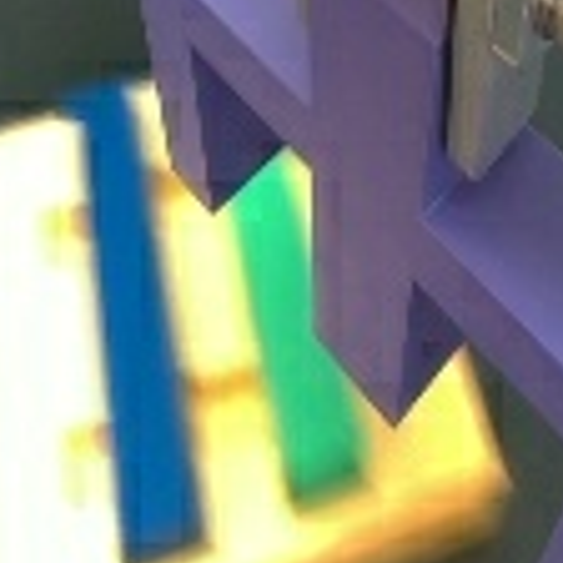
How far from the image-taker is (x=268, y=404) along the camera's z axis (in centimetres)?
35.9

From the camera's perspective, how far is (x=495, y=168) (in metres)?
0.154

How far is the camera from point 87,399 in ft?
1.295

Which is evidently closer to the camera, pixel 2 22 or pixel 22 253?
pixel 22 253

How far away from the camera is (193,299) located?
1.354ft

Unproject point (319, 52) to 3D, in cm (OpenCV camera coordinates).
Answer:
(0.7, -3.3, 15.0)

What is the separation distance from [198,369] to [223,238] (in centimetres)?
5.9

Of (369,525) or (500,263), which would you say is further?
(369,525)

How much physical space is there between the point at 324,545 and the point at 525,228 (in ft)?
0.754

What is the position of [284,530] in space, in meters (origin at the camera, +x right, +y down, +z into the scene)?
(0.002, 0.083, 0.359)

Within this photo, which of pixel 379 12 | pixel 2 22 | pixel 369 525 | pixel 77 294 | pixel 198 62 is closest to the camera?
pixel 379 12

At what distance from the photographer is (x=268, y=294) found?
1.241 ft

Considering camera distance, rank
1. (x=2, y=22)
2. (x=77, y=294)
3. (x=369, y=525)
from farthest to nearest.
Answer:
(x=2, y=22) > (x=77, y=294) > (x=369, y=525)

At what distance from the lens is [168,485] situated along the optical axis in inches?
13.53

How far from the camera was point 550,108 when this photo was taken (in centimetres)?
45.7

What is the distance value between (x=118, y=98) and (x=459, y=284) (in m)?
0.320

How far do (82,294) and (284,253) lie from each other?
0.109m

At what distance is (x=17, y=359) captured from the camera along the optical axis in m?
0.407

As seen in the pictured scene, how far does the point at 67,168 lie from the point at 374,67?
1.128ft

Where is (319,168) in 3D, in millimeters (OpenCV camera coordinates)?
(9, -19, 172)

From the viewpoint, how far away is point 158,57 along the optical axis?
212 mm

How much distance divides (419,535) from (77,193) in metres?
0.230

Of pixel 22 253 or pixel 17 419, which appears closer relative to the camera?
pixel 17 419
